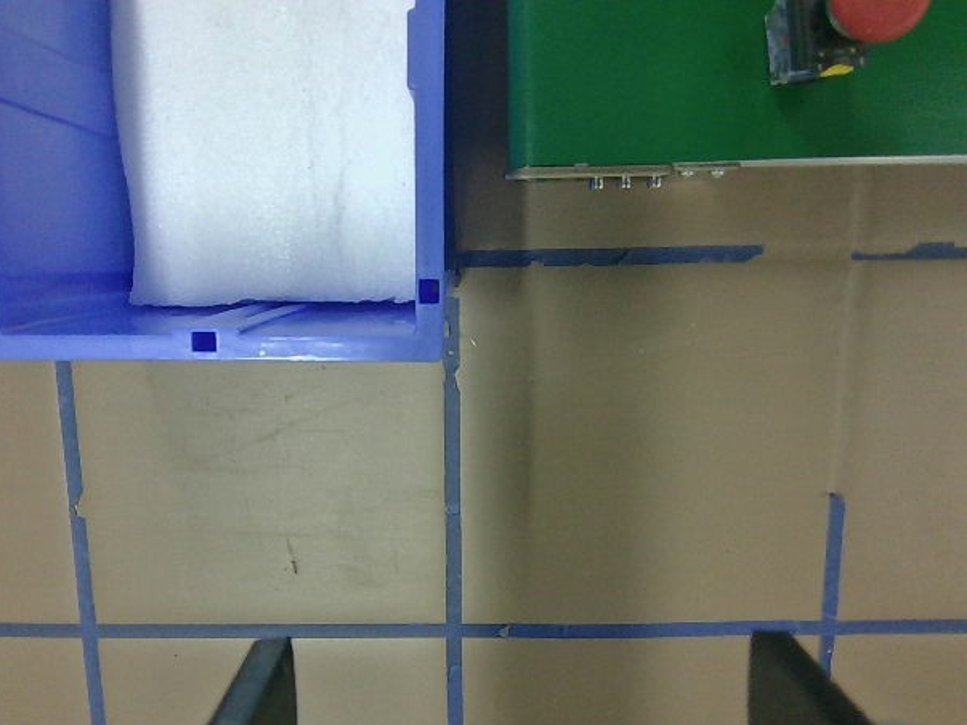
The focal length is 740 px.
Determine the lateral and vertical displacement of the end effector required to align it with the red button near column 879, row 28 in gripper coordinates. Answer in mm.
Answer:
Right by 164 mm, then up by 191 mm
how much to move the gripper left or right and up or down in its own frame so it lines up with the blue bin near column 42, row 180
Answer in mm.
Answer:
Left by 208 mm, then up by 132 mm
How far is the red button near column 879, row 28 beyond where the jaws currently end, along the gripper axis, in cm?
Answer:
17.7 cm
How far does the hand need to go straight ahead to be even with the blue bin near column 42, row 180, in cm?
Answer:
20.0 cm
